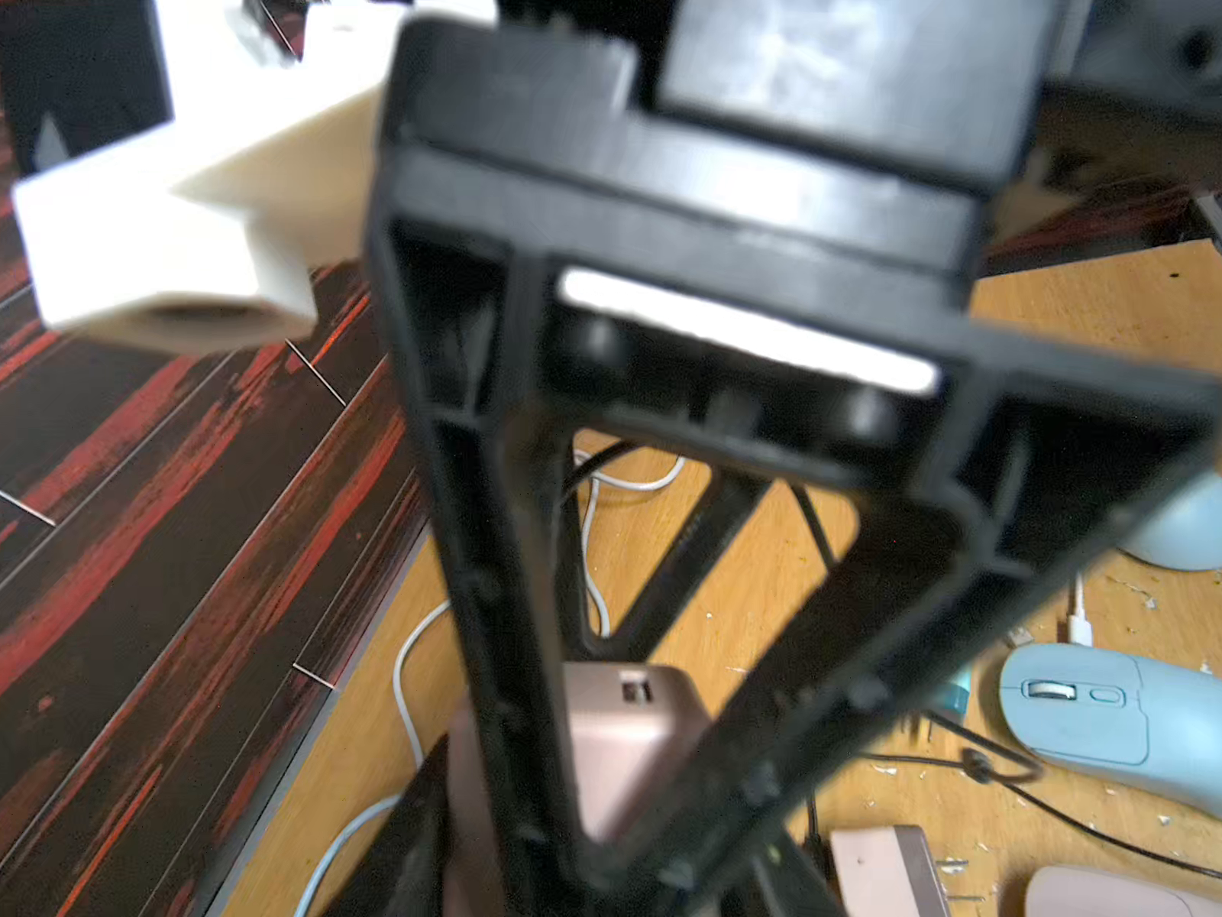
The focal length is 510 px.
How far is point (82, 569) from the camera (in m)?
0.366
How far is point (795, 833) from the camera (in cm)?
29.2
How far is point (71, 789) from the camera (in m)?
0.359
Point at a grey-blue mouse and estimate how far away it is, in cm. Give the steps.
Pixel: (1146, 724)
Endpoints: (1132, 784), (1172, 665)
Size in pixels = sqrt((1172 - 1132)^2 + (784 - 665)^2) = 126 px
True size: about 5.6 cm
Depth = focal length * true size / size in pixels = 510 * 5.6 / 126 = 22.7 cm
